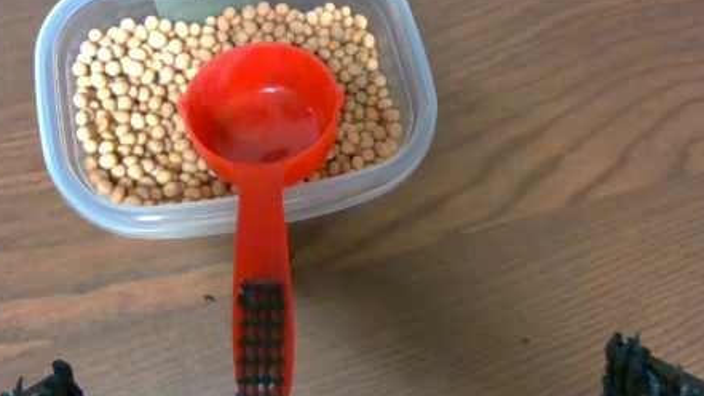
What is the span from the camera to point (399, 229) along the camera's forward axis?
0.280m

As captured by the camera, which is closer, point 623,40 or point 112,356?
point 112,356

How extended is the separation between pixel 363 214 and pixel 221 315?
0.090 meters

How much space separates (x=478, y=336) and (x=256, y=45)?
17.9cm

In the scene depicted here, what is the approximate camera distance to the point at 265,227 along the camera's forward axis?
187mm

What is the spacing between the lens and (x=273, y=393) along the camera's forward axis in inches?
6.55

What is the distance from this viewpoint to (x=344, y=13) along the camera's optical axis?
10.02 inches

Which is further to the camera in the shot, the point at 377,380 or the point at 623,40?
the point at 623,40

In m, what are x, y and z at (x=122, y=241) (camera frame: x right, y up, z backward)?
(-0.116, -0.022, -0.256)

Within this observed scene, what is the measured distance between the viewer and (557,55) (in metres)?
0.332

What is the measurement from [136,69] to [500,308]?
0.214 metres

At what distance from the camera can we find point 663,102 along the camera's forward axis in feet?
1.092

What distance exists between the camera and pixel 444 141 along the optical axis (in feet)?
0.988

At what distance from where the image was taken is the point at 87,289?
24.6 cm

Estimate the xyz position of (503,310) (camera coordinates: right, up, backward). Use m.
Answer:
(0.080, -0.060, -0.275)

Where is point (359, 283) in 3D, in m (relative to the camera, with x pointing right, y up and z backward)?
(0.004, -0.044, -0.268)

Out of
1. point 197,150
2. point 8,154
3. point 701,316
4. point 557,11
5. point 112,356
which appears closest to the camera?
point 197,150

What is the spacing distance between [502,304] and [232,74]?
179mm

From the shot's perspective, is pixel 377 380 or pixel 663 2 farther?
pixel 663 2

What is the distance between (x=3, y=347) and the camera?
0.233 meters

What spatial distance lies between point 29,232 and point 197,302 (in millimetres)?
91

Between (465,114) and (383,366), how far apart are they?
15.2 centimetres

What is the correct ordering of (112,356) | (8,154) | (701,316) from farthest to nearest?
(701,316) → (8,154) → (112,356)
